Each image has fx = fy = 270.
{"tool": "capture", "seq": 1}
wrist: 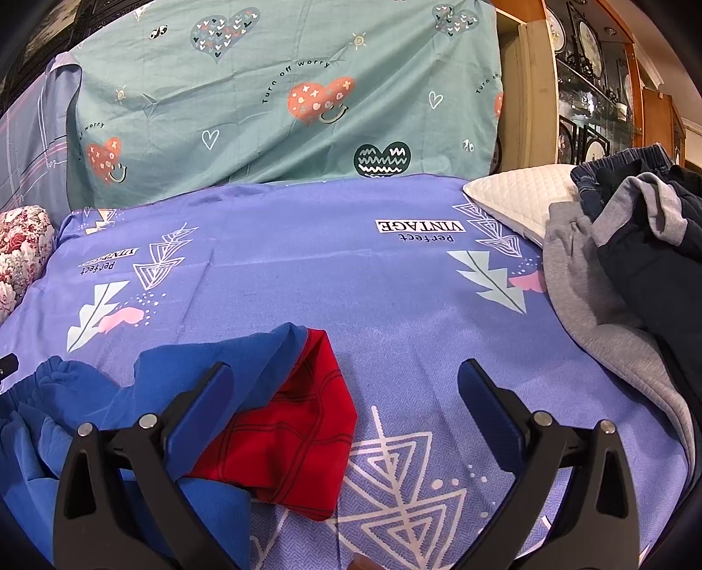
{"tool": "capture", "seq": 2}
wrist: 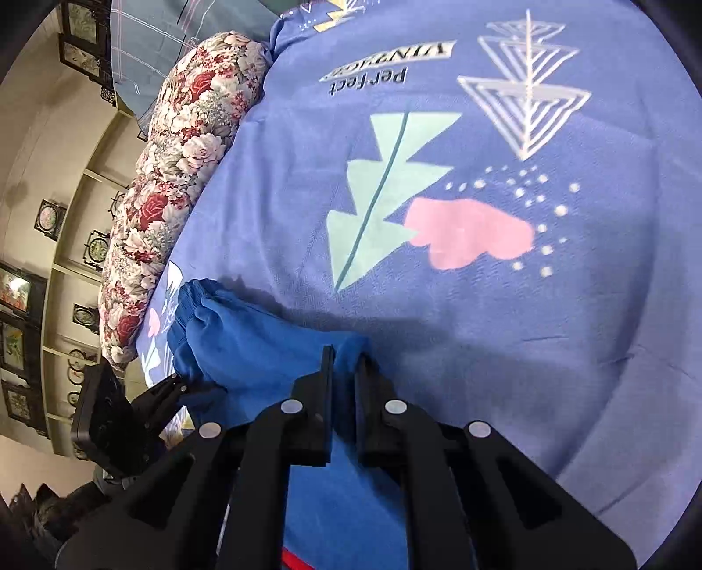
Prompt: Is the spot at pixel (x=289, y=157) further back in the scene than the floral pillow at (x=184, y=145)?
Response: no

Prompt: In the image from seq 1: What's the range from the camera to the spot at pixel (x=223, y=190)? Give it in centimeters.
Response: around 52.9 centimeters

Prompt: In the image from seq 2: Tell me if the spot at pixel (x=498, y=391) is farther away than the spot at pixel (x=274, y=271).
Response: no

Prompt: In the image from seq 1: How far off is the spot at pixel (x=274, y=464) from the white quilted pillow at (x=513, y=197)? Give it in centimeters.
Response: around 55.1 centimeters

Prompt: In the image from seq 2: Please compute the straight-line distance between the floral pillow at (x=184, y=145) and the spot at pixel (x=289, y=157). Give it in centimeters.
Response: around 29.8 centimeters

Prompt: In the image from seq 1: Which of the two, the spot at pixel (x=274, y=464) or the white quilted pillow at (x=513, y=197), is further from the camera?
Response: the white quilted pillow at (x=513, y=197)

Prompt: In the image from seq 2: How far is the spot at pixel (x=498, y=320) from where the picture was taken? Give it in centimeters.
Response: around 12.5 centimeters

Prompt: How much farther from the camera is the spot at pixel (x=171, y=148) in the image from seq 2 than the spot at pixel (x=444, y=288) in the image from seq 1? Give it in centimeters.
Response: 6.8 centimeters

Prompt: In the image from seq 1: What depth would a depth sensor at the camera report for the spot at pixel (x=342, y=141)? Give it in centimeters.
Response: around 56.1 centimeters

